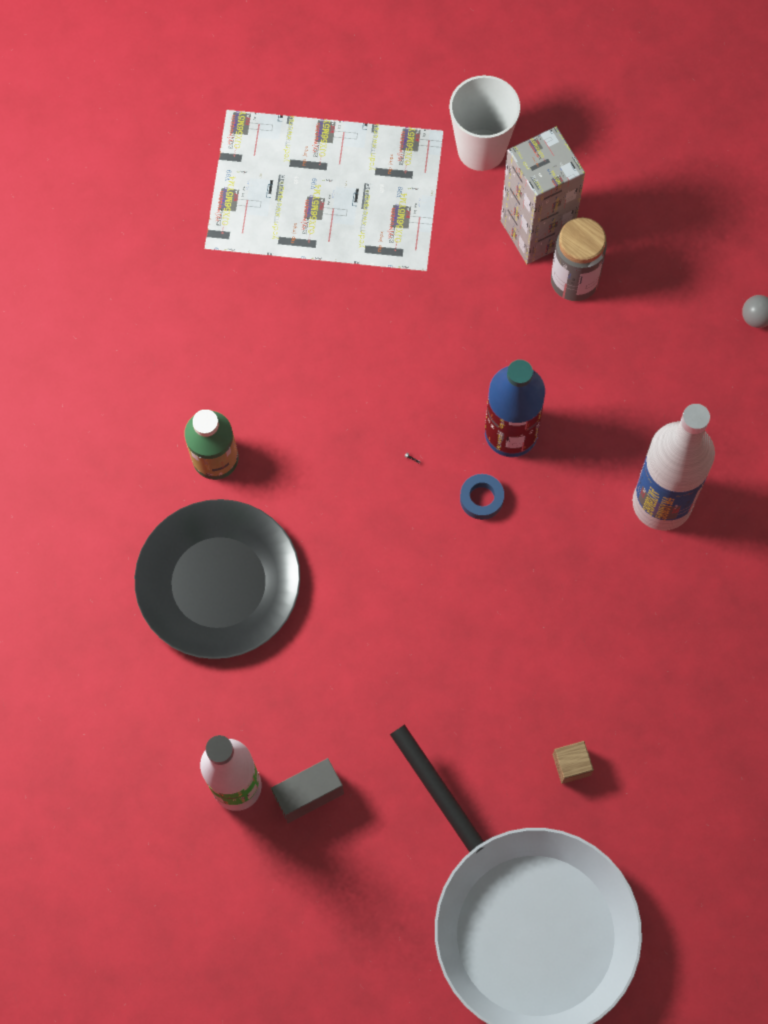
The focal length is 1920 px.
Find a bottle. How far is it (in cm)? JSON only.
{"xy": [514, 409], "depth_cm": 231.2}
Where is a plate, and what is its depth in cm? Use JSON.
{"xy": [217, 578], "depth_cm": 240.6}
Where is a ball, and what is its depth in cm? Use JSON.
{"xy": [756, 311], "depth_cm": 247.2}
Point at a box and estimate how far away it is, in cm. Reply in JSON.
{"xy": [540, 193], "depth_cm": 235.8}
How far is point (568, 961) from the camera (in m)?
2.25
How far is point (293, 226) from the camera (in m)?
2.56
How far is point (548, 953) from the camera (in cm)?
225.7
